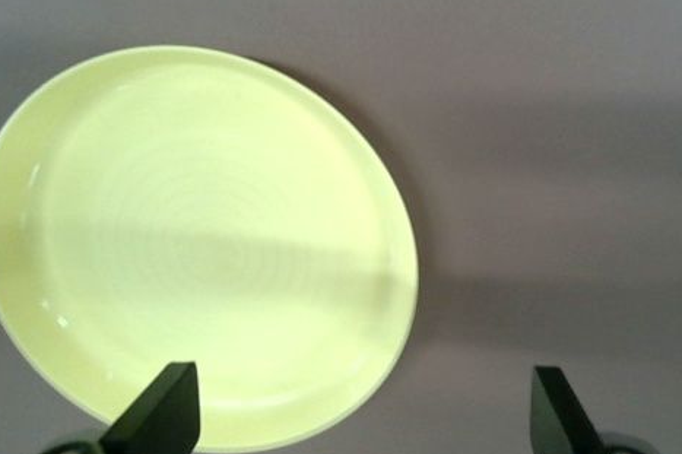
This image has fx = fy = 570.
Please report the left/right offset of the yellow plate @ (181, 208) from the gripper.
8.7 centimetres left
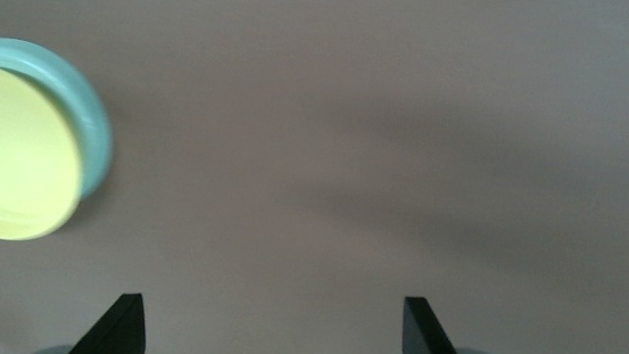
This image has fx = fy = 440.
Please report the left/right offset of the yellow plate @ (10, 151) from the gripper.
27.9 centimetres left
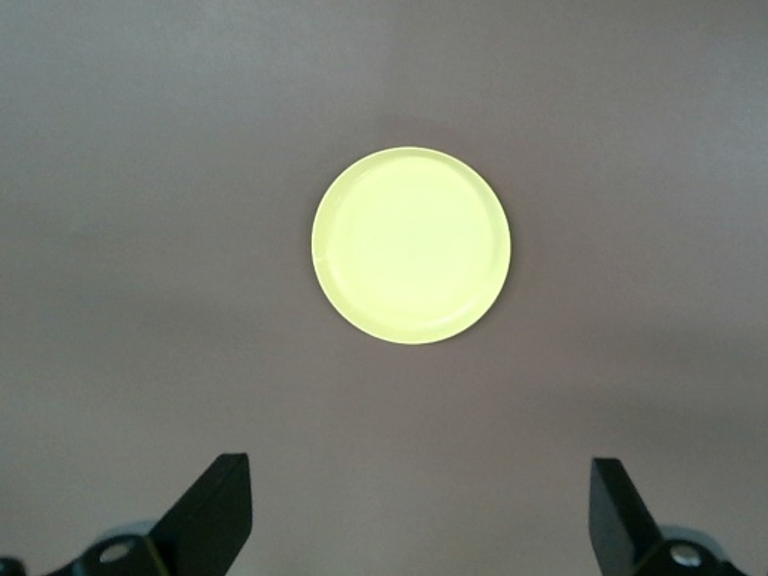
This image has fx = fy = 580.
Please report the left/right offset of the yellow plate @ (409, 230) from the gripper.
3.8 centimetres left
